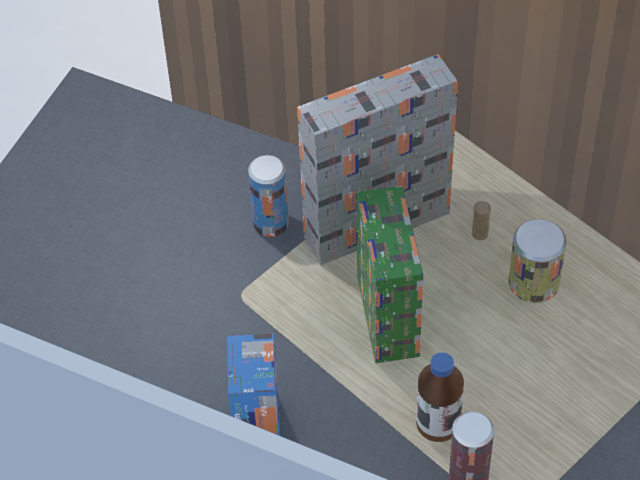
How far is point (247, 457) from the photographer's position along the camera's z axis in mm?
1709

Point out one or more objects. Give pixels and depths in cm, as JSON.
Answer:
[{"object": "can", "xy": [471, 447], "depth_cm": 212.7}]

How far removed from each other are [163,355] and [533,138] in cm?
78.1

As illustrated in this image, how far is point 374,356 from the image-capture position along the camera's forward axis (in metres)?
2.354

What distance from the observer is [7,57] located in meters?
3.647

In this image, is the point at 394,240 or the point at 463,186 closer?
the point at 394,240

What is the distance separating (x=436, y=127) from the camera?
233.3 centimetres

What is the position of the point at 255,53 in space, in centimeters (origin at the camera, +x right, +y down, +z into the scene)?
(-11.3, -32.6, 294.6)

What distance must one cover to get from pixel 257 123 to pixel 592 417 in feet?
3.429

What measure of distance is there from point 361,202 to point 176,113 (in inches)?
19.19

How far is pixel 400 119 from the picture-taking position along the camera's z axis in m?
2.282

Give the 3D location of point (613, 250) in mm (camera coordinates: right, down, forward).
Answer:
(430, 15, 2465)

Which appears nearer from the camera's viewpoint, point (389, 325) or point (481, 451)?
point (481, 451)

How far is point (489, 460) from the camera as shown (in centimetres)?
218.0

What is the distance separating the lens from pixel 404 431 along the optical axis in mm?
2292

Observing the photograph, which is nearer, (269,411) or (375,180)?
(269,411)

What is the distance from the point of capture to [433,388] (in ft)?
7.185

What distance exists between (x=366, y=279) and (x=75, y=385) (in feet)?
2.120
